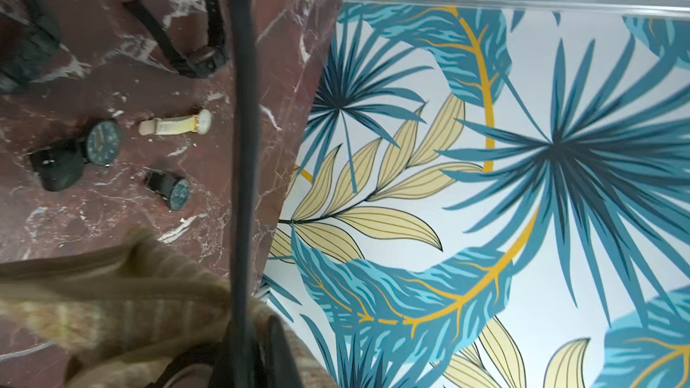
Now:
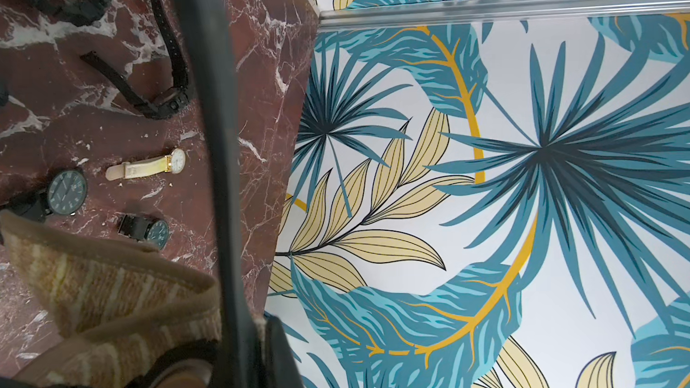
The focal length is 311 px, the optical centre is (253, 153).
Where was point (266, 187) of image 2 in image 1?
[278, 156]
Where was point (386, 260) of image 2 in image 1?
[386, 236]
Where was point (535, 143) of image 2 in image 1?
[548, 139]
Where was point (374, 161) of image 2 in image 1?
[385, 141]
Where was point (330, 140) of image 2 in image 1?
[343, 115]
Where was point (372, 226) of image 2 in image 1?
[376, 203]
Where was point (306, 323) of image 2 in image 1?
[301, 288]
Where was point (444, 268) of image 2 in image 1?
[441, 249]
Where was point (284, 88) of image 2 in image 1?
[306, 57]
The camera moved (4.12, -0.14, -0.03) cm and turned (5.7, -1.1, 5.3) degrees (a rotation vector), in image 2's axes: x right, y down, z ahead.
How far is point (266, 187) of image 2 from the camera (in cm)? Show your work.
Match in image 1: (278, 156)
Lens distortion: small
Without the rotation = (278, 156) rotated by (-5.7, 1.1, -5.3) degrees = (286, 184)
Parallax in x = 286 − 266 = 20 px
Pixels from centre = 286 − 253 = 33 px
Depth = (focal length × move right − pixels from centre × move ahead) / parallax = (311 × 4.12 − 33 × (-0.03)) / 20 = (1281.32 − (-0.99)) / 20 = 1282.31 / 20 = 64.1 cm
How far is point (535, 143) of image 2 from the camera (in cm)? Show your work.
Match in image 1: (548, 139)
Lens distortion: small
Without the rotation = (548, 139) rotated by (-5.7, 1.1, -5.3) degrees = (557, 142)
Parallax in x = 557 − 535 = 22 px
Pixels from centre = 557 − 253 = 304 px
Depth = (focal length × move right − pixels from centre × move ahead) / parallax = (311 × 4.12 − 304 × (-0.03)) / 22 = (1281.32 − (-9.12)) / 22 = 1290.44 / 22 = 58.7 cm
